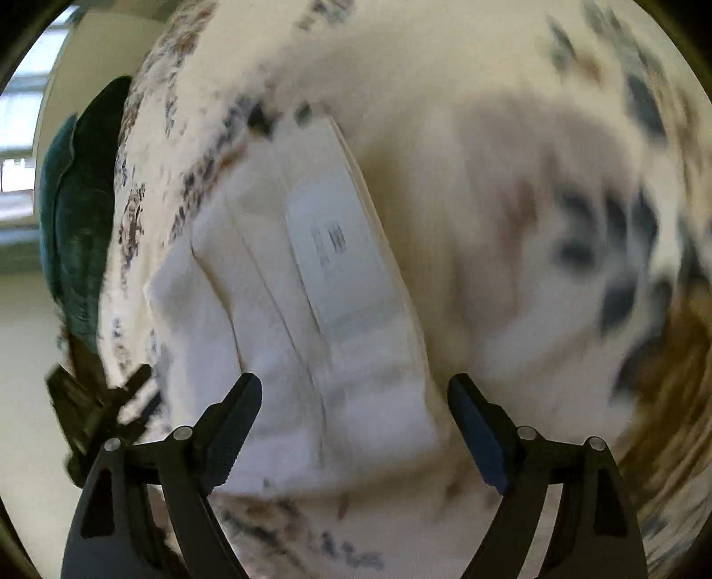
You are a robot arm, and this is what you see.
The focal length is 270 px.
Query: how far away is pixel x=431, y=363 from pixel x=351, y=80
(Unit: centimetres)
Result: Roughly 17.3 cm in a straight line.
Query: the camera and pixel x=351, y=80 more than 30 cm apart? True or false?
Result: False.
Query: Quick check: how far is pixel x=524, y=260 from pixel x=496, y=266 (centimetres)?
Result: Close to 1.3 cm.
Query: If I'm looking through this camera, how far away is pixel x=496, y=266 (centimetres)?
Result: 10.2 cm from the camera.
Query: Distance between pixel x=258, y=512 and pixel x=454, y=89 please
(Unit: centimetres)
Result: It's about 36.8 cm.
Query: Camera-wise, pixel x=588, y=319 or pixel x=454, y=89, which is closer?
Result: pixel x=588, y=319
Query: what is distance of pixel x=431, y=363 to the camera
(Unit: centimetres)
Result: About 12.0 cm.
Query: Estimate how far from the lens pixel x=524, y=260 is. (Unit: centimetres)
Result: Approximately 9.6 cm.
